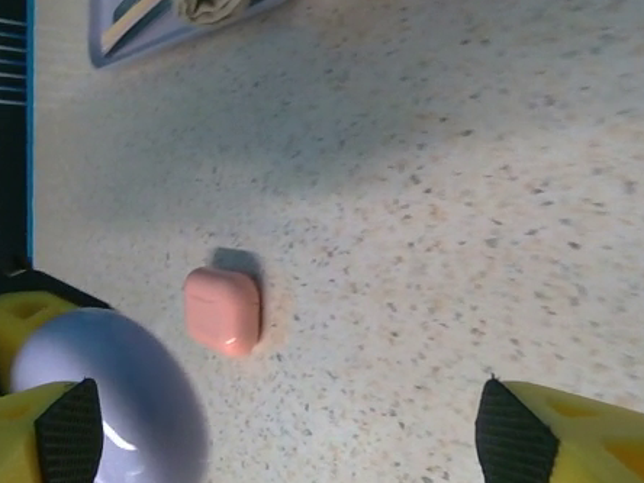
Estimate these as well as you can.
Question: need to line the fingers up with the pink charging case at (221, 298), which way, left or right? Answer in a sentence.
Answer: Relative to my fingers, the pink charging case at (221, 298) is on my left.

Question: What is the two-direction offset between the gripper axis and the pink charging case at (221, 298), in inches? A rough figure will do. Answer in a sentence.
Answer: The in-plane displacement from the gripper axis to the pink charging case at (221, 298) amounts to 1 in to the left and 4 in down.

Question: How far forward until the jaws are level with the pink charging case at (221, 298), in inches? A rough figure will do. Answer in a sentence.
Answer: The pink charging case at (221, 298) lies ahead of the gripper tips, along the gripper axis, by 7 in.

